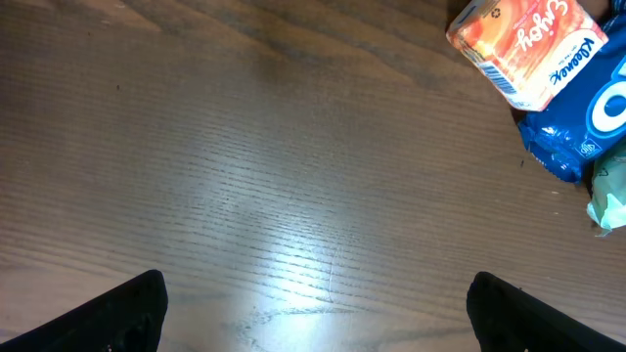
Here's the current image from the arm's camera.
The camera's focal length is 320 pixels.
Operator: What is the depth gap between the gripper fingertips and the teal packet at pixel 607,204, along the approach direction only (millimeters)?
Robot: About 108mm.
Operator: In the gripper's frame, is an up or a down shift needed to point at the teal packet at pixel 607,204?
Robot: Down.
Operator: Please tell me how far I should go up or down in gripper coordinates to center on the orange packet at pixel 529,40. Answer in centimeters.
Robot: Up: 6.3cm.
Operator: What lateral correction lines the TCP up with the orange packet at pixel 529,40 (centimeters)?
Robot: Right: 12.2cm.
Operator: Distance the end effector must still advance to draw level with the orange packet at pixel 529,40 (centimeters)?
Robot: About 12.2cm.
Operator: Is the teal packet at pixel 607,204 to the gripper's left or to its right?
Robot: Right.
